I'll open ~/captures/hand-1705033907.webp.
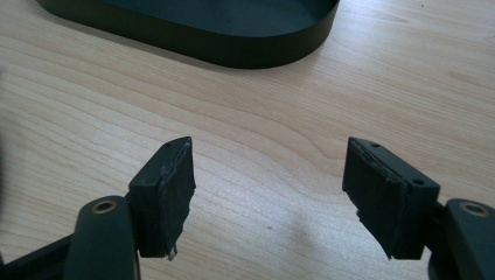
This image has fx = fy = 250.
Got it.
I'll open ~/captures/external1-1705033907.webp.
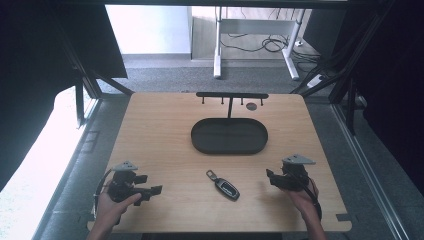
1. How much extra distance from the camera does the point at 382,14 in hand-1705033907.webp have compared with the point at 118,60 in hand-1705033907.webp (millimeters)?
My estimate is 34mm.
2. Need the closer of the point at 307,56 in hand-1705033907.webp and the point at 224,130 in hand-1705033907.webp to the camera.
Pretty sure it's the point at 224,130 in hand-1705033907.webp.
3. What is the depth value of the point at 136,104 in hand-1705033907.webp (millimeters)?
Around 176mm.
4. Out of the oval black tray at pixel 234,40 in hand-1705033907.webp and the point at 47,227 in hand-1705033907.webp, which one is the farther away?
My answer is the oval black tray at pixel 234,40 in hand-1705033907.webp.
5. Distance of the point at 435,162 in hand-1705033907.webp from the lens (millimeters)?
About 158mm from the camera.
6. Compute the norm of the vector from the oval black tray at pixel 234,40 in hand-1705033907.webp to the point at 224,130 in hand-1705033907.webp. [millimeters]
62mm
